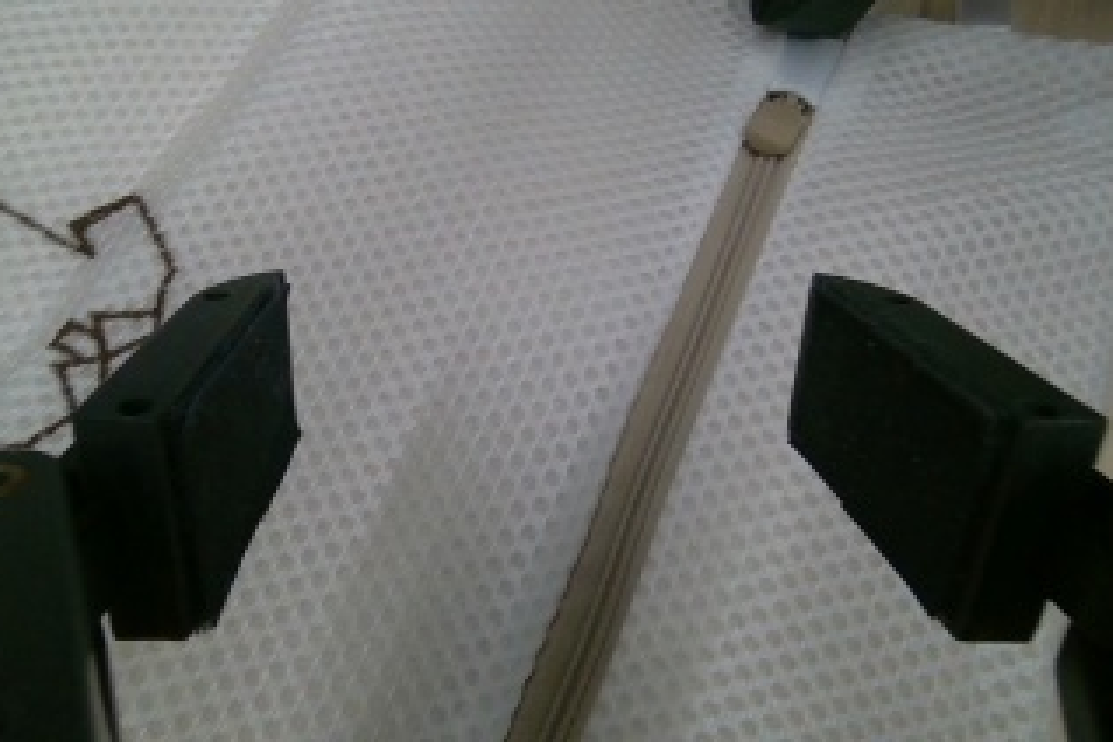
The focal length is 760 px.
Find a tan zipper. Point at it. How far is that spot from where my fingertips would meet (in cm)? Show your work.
Where the fingertips would meet: at (562, 365), depth: about 11.2 cm
Tan zipper: at (561, 684), depth: about 12.9 cm
Ahead = object depth - fingertip depth = 12.9 - 11.2 = 1.7 cm
Right of the fingertips: about 0.2 cm
Down from the fingertips: about 5.6 cm
Total distance = sqrt(ahead^2 + right^2 + down^2) = sqrt(1.7^2 + 0.2^2 + 5.6^2) = 5.9 cm
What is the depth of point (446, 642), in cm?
13.1
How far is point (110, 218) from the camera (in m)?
0.158
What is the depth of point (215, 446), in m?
0.077
